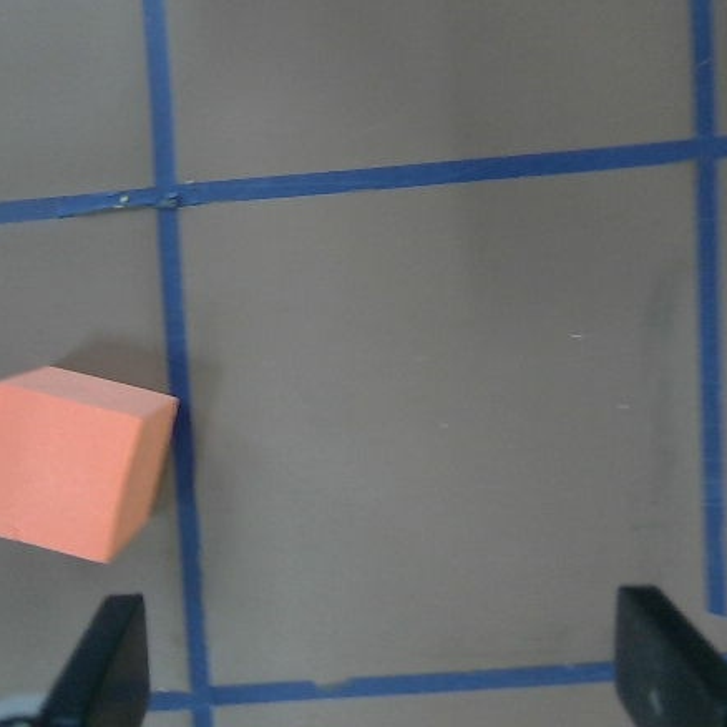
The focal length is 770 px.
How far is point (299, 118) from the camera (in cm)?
34.7
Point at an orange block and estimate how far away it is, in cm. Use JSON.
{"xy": [70, 465], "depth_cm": 29.9}
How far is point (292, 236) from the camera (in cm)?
35.1
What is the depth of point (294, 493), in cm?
35.9
